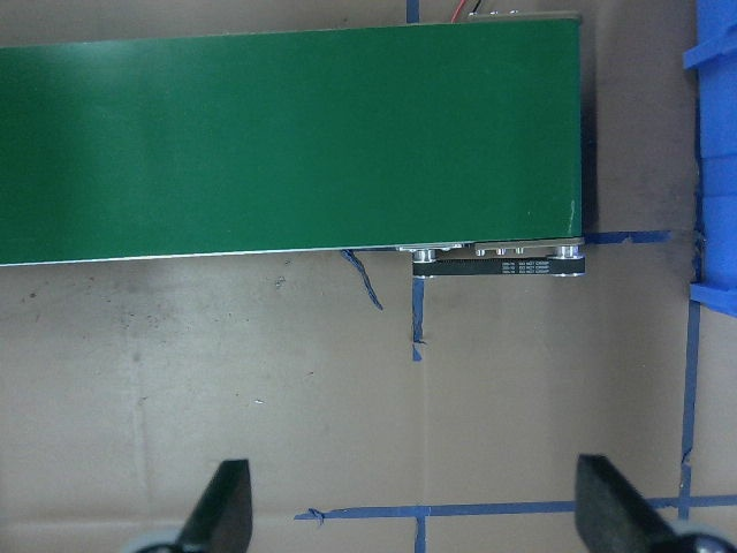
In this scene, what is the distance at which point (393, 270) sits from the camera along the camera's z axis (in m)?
0.46

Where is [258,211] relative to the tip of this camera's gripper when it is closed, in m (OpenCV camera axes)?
(-0.091, -0.103, 0.217)

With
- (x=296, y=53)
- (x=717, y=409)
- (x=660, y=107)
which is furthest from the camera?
(x=717, y=409)

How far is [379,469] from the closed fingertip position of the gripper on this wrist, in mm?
335

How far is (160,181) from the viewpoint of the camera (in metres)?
0.38

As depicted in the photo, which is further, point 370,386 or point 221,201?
point 370,386

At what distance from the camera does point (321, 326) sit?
461 millimetres

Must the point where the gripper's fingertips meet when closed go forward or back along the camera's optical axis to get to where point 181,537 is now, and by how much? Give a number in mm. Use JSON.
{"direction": "back", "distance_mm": 48}

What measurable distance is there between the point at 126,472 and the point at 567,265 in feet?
1.35

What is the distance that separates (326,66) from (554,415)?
343 millimetres

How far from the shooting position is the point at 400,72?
14.46 inches

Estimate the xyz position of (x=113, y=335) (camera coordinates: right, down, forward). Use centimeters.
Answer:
(-22.2, 5.1, 46.1)

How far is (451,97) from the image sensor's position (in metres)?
0.37

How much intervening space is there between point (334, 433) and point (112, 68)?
1.094 ft

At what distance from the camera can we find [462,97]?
369 mm

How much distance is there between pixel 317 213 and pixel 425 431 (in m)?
0.22

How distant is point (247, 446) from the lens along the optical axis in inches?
18.61

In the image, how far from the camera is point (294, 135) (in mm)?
372

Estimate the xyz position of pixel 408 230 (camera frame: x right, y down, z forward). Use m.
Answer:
(0.026, -0.032, 0.378)

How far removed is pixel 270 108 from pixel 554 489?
399mm

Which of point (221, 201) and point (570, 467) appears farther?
point (570, 467)

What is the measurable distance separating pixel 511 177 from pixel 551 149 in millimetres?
33

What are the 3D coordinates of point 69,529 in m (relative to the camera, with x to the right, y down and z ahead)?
(-0.273, 0.229, 0.481)

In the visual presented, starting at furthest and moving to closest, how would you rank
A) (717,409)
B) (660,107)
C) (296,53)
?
(717,409)
(660,107)
(296,53)

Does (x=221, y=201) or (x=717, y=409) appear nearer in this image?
(x=221, y=201)

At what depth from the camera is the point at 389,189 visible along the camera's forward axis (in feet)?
1.23

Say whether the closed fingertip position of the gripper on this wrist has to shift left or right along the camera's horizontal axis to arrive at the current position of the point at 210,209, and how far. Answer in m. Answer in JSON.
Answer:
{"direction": "left", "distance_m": 0.125}
